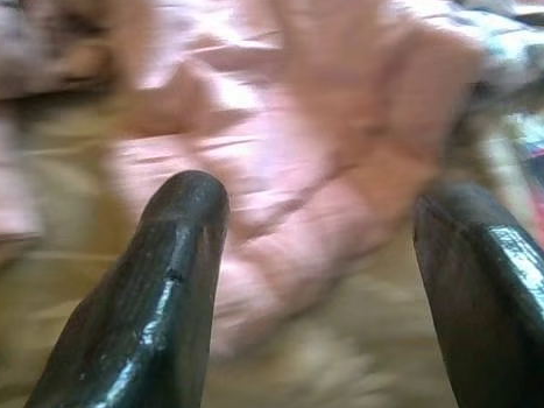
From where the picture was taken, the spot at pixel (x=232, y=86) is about 27.9 cm away.
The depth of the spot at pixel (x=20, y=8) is 27.5 cm.
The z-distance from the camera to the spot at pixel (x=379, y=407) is 24.9 cm.
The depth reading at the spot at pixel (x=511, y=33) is 35.1 cm.
